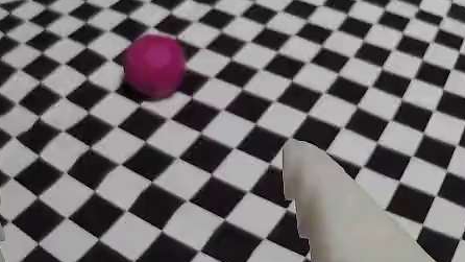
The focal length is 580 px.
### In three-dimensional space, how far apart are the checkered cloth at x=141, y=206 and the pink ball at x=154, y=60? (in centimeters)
About 7.9 cm.

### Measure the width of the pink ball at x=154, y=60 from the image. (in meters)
About 0.032 m.

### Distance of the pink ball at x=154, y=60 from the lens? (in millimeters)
About 295 mm.

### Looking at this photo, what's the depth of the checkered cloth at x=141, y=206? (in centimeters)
About 25.4 cm.

